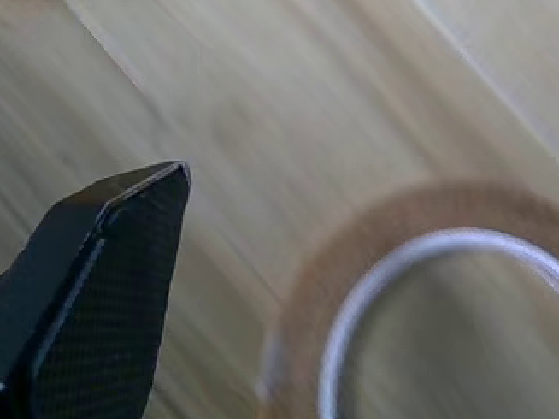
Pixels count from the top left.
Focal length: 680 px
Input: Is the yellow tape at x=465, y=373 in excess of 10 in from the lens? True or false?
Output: False
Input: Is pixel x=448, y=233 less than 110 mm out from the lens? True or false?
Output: False
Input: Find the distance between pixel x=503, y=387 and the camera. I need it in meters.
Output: 0.168 m
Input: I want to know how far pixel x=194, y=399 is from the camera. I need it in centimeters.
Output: 16.2 cm
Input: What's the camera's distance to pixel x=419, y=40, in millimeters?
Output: 186 mm
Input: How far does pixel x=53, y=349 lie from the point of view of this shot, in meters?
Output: 0.065 m
